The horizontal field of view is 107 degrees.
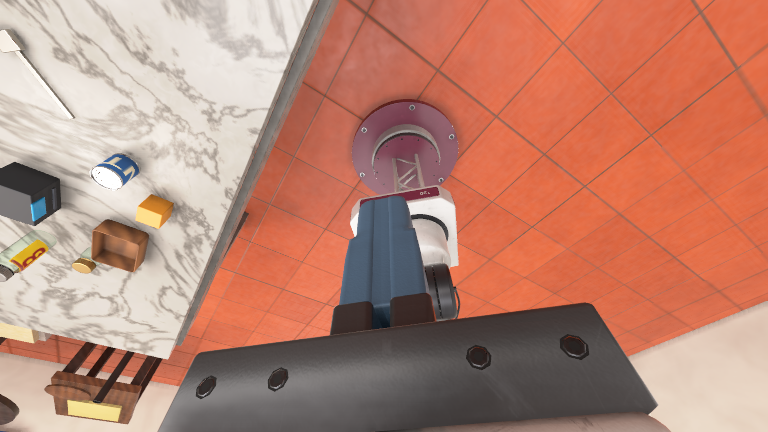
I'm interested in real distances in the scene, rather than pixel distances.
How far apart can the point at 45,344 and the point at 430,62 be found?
425.6 cm

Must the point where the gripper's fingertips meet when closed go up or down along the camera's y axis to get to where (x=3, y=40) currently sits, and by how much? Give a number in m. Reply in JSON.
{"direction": "up", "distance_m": 0.294}

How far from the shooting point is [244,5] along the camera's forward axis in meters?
0.452

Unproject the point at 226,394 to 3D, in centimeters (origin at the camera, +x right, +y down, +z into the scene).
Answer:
(-3.5, 3.9, 6.3)

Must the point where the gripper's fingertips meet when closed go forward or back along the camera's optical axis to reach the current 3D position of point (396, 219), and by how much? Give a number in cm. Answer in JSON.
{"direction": "back", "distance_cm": 2.6}

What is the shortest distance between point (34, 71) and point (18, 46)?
40 mm

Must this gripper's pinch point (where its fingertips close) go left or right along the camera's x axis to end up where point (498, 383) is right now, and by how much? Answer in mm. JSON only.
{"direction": "right", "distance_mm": 18}

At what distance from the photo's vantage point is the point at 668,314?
8.457ft

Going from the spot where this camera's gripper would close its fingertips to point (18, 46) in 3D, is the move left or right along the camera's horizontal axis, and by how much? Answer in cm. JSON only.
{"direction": "left", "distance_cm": 60.9}

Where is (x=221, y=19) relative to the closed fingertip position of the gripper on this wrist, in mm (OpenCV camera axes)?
(-267, -326, 331)

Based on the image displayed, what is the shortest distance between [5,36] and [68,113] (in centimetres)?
12.7

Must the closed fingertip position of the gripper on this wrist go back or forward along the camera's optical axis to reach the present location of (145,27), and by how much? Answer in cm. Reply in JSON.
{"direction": "forward", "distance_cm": 33.7}

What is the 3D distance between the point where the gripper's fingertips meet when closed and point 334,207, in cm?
166.7

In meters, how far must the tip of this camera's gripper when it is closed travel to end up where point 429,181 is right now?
1.372

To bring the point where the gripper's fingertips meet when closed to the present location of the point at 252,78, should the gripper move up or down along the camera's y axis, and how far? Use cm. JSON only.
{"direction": "up", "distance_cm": 25.7}

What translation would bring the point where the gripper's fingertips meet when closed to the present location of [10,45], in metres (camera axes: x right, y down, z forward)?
(-0.620, -0.288, 0.339)

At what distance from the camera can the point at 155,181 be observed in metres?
0.651

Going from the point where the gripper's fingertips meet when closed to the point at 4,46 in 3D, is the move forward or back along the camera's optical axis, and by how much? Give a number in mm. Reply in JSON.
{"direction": "forward", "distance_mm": 340}

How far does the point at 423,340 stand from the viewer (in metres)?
0.062

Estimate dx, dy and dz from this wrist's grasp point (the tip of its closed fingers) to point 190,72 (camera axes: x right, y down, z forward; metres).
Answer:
(-0.350, -0.264, 0.380)
